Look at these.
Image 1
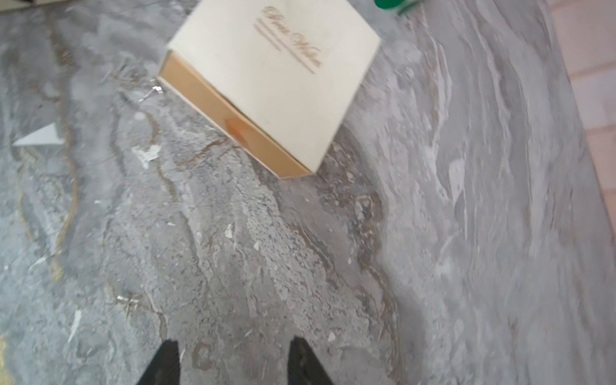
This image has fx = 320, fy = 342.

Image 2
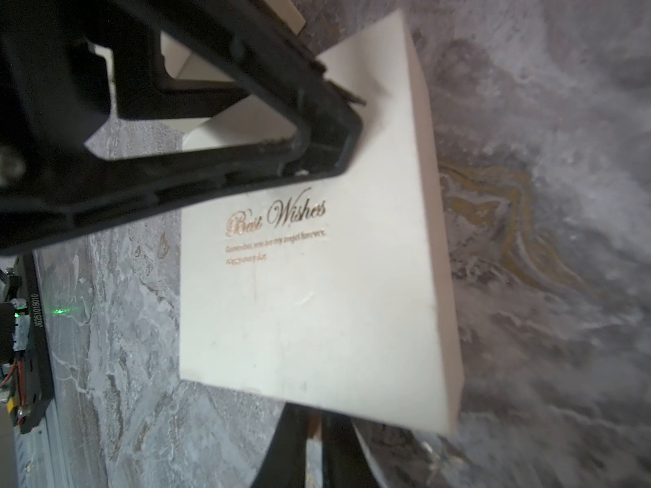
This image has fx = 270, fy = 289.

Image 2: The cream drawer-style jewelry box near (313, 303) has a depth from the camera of 7.6 centimeters.
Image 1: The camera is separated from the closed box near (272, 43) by 16.0 centimeters.
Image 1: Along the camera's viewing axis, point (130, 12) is 15.0 centimeters out.
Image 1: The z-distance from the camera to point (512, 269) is 33.1 centimeters.
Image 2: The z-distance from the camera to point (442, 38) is 9.6 centimeters.
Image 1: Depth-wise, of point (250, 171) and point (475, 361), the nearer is point (250, 171).
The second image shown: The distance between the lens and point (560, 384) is 7.4 centimeters.
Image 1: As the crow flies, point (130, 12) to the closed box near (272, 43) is 7.9 centimeters.
